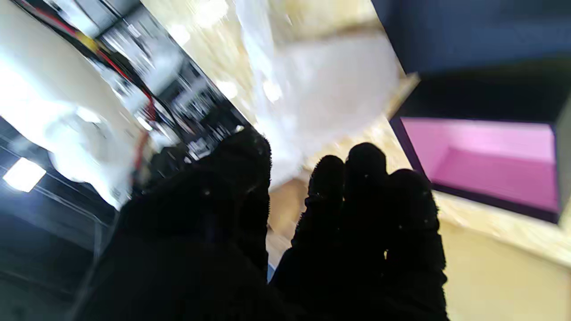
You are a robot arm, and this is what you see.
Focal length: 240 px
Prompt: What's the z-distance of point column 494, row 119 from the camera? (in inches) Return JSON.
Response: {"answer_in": 6.9}

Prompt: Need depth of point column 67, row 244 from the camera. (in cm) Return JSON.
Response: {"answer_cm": 357.4}

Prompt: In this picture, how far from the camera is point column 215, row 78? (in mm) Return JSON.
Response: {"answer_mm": 770}

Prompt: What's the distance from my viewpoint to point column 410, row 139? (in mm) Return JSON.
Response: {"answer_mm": 282}

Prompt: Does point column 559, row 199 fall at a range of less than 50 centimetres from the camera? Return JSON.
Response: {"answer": true}

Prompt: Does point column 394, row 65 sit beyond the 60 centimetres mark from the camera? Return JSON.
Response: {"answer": false}

